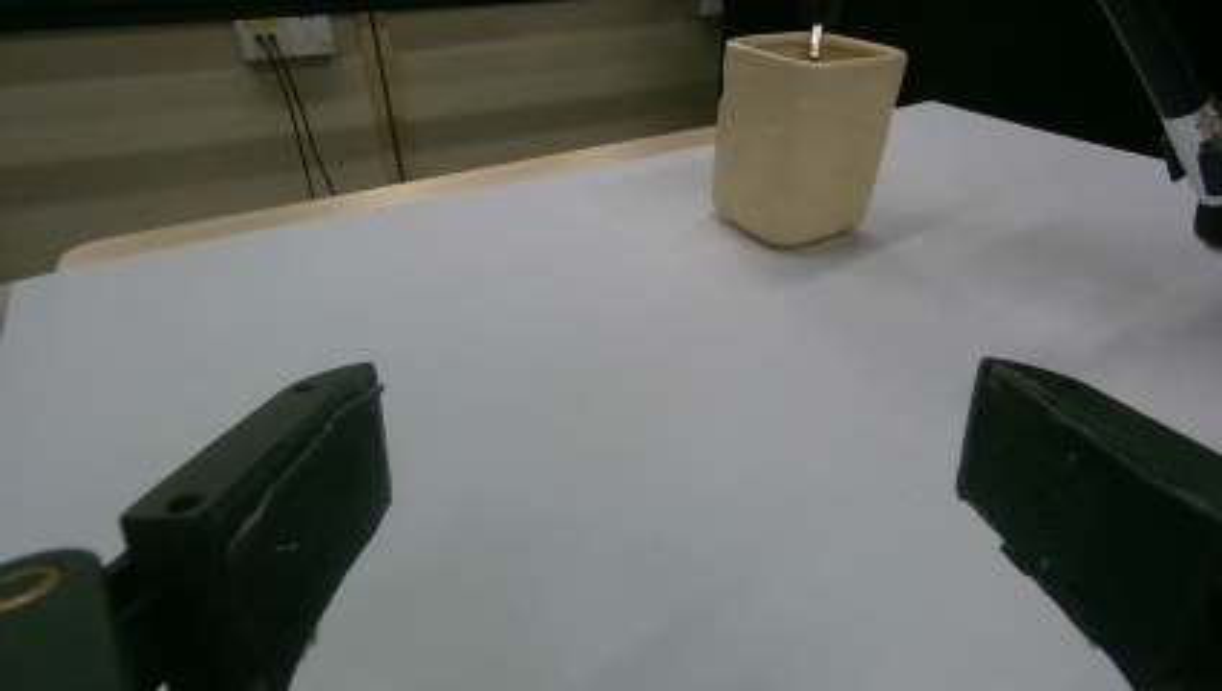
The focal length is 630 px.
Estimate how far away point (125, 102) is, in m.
1.152
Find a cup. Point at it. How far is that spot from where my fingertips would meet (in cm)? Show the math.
Where the fingertips would meet: pixel (665, 387), depth ~ 11.4 cm
Cup: pixel (802, 113), depth ~ 33.2 cm
Ahead = object depth - fingertip depth = 33.2 - 11.4 = 21.8 cm
Right of the fingertips ~ 9.2 cm
Down from the fingertips ~ -13.1 cm
Distance = sqrt(ahead**2 + right**2 + down**2) = sqrt(21.8**2 + 9.2**2 + (-13.1)**2) = 27.0 cm
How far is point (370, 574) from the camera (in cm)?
19.8
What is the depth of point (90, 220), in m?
1.204
